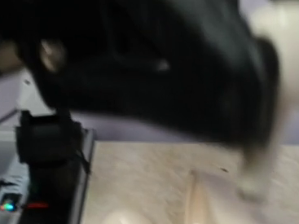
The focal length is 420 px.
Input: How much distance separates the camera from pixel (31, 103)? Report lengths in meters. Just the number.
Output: 0.512
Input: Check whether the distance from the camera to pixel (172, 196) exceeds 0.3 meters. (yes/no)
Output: Yes
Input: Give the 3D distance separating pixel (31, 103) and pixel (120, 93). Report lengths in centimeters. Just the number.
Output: 45.4
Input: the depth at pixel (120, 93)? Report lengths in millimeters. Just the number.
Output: 81
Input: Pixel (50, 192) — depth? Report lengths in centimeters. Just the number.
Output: 57.3
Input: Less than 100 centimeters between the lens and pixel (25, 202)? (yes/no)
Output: Yes
